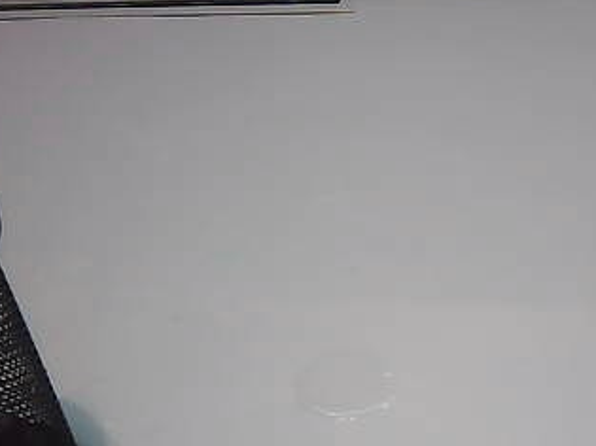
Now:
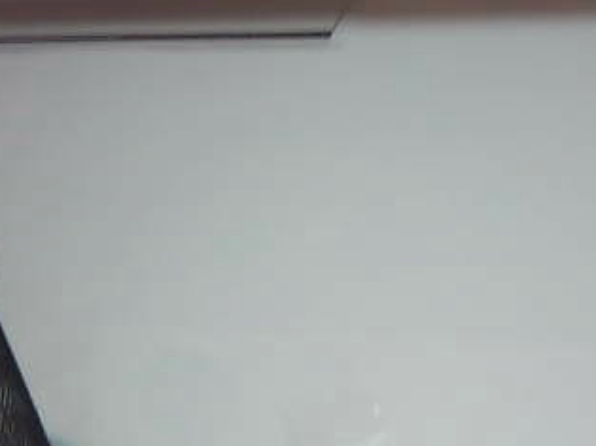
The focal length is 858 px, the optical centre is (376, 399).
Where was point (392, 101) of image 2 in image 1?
[400, 65]
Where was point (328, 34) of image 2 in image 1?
[339, 0]
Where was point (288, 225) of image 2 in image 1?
[295, 191]
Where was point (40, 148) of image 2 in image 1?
[45, 114]
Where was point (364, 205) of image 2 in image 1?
[371, 169]
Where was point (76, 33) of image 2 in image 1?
out of view
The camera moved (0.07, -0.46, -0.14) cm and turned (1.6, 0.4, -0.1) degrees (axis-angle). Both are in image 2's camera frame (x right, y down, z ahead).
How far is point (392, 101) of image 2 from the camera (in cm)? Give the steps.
Same point in image 1: (400, 65)
Lens distortion: small
Corrected for the turn = (400, 65) rotated by (-1.6, -0.4, 0.1) degrees = (394, 92)
Shift in y = 92 - 101 = -9 px, too small to triangulate
Depth ≈ 51.8 cm
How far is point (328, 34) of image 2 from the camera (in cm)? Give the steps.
Same point in image 1: (339, 0)
Lens distortion: small
Corrected for the turn = (339, 0) rotated by (-1.6, -0.4, 0.1) degrees = (334, 29)
Shift in x = 334 - 328 = 6 px, too small to triangulate
Depth ≈ 61.4 cm
